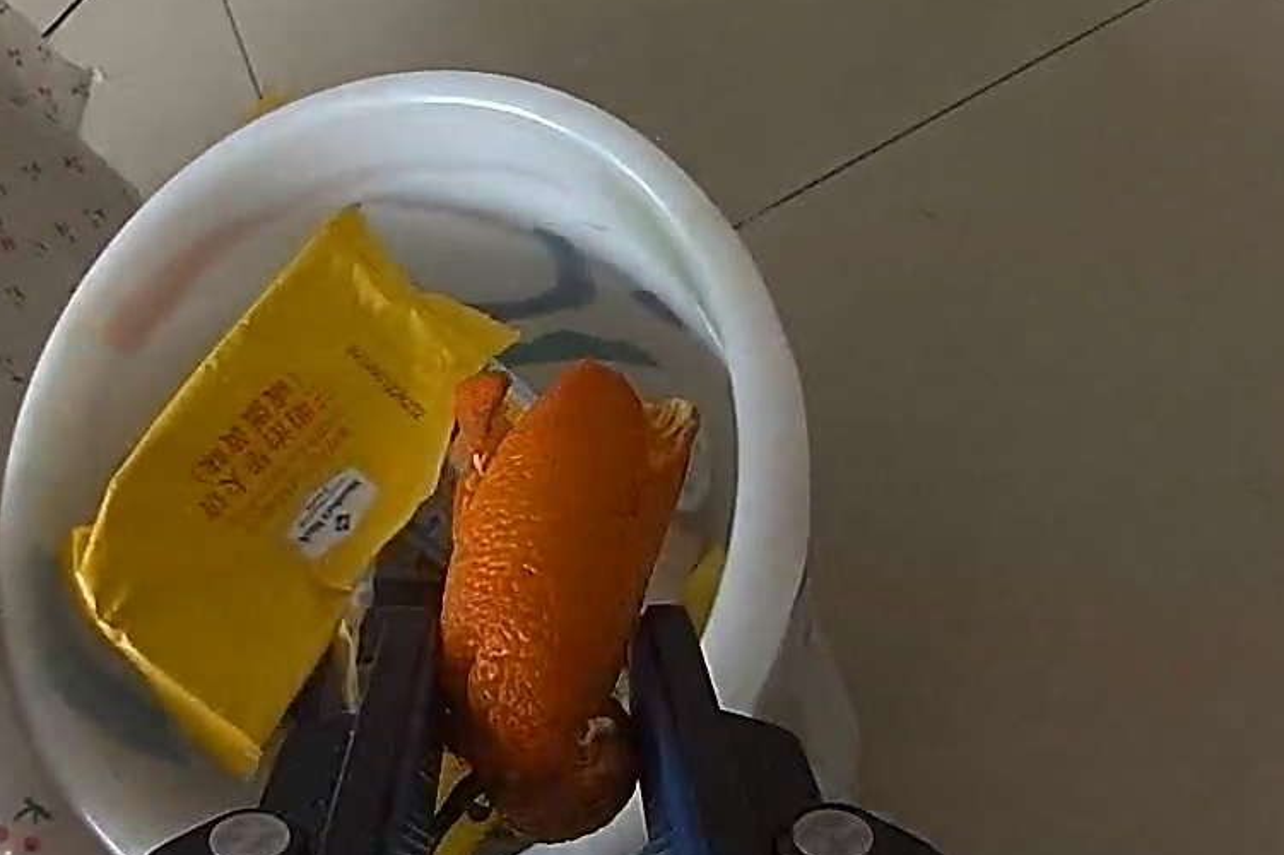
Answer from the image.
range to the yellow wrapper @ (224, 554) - 9 in
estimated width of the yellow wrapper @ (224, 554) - 2 in
